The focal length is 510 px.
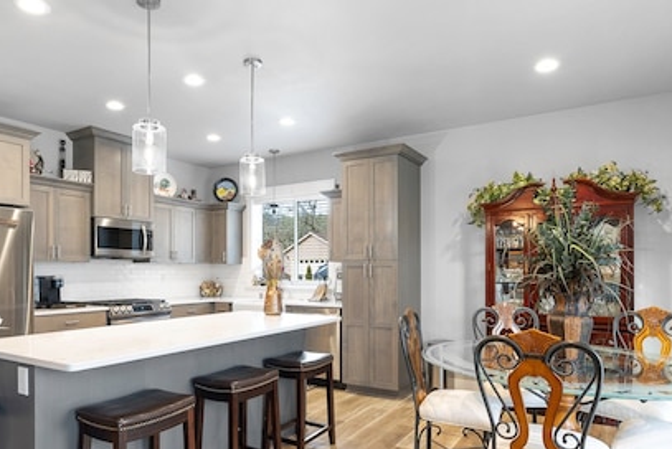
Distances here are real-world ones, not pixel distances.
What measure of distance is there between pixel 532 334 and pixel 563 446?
1.61 feet

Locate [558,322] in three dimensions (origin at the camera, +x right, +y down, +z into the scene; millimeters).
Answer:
(1184, 535, 2811)

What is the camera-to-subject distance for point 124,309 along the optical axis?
4796mm

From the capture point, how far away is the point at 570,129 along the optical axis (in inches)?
195

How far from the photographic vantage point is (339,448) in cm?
346

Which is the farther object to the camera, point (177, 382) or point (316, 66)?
point (316, 66)

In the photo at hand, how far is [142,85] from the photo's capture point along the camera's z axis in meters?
4.05

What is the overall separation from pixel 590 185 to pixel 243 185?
2895 mm

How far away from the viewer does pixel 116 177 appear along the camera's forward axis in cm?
530

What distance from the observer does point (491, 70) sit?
3991mm

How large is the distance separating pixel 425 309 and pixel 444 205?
3.62 ft

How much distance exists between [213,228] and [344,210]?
2133 mm

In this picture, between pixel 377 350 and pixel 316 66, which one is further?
pixel 377 350

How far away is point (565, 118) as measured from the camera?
16.3 ft

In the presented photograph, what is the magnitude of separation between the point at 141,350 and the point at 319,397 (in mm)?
3206

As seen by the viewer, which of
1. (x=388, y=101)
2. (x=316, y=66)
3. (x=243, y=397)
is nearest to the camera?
(x=243, y=397)

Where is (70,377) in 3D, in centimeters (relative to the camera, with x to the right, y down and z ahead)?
(-116, 66, 207)

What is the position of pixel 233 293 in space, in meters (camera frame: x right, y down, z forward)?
(-1.41, 0.95, 6.85)

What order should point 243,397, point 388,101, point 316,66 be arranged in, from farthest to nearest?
1. point 388,101
2. point 316,66
3. point 243,397

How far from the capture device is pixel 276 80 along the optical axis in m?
4.03

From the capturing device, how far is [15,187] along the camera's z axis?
4040 mm

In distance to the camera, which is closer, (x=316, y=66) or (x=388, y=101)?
(x=316, y=66)

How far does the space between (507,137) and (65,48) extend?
12.9 feet
